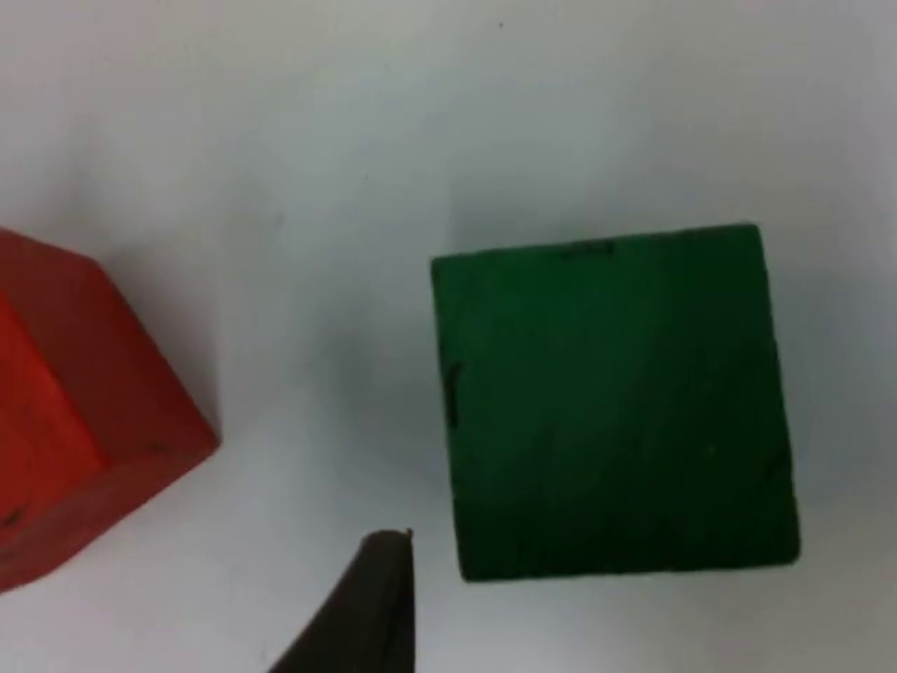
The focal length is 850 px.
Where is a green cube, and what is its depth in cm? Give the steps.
Pixel: (615, 401)
Endpoints: (447, 426), (782, 392)
Size in pixels = sqrt((782 - 447)^2 + (426 - 392)^2) = 337 px
Real size ≈ 4.7 cm
Distance from the camera = focal length * real size / size in pixels = 850 * 4.7 / 337 = 11.9 cm
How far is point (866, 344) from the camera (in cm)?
17.0
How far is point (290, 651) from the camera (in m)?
0.088
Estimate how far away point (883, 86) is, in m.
0.173
